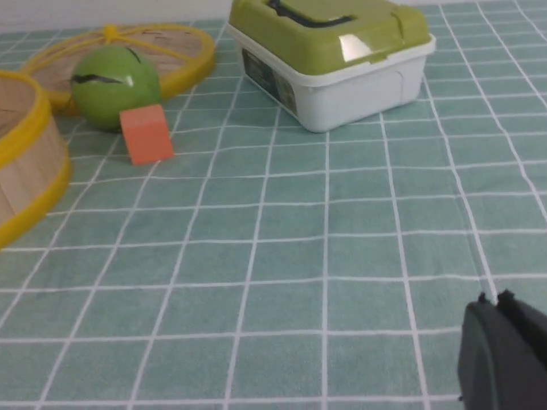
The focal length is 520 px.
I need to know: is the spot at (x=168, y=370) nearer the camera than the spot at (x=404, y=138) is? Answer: yes
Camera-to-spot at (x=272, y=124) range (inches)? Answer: 19.2
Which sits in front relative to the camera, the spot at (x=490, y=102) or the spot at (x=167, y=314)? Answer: spot at (x=167, y=314)
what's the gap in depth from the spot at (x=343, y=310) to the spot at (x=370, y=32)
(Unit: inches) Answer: 5.0
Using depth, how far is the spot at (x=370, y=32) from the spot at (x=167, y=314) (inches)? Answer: 10.9
